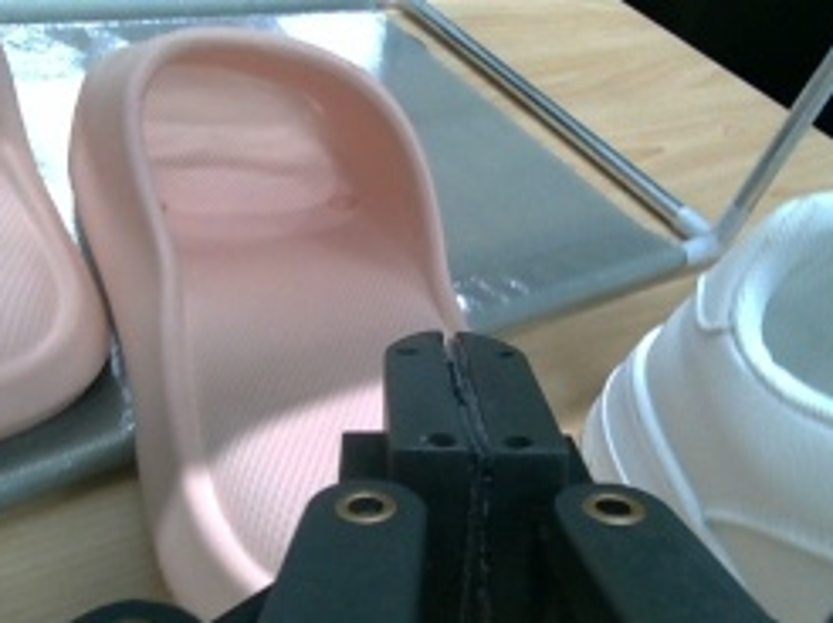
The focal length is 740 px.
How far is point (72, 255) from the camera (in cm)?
20.5
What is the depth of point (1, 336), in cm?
17.9
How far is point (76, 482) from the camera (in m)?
0.191
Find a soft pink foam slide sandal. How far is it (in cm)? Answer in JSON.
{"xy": [252, 177], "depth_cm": 21.5}
